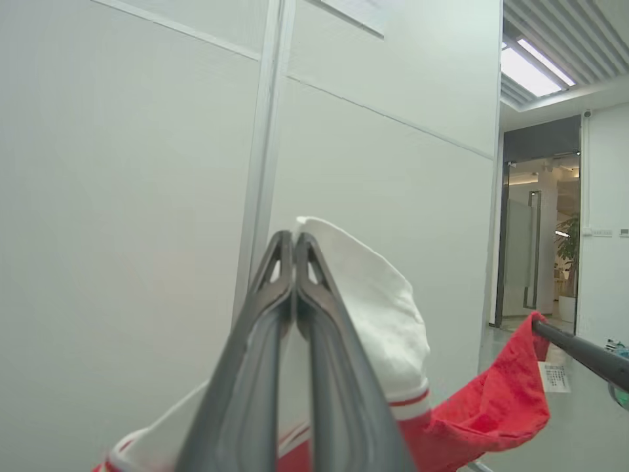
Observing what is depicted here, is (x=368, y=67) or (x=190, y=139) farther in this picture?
(x=368, y=67)

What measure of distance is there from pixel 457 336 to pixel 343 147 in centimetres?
77.7

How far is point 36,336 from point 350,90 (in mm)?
891

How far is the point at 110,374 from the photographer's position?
1.821 feet

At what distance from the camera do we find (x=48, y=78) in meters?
0.486

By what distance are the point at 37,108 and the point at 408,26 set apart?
1.008 m

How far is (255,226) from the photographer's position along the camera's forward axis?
0.722m

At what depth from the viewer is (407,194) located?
100.8 cm

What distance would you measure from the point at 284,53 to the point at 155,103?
0.340 metres

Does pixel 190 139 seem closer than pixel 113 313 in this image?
No

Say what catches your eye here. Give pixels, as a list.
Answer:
- white sleeve [384, 315]

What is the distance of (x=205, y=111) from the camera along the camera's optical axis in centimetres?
64.7

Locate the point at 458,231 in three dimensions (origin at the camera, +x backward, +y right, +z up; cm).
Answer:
(-115.2, 49.1, 1.7)

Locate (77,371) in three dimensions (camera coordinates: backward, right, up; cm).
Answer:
(-52.5, -42.3, -24.4)

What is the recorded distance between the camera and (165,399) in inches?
23.94

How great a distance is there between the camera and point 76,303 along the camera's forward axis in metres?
0.523

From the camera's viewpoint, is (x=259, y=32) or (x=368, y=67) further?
(x=368, y=67)

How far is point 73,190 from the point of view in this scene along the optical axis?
1.695ft
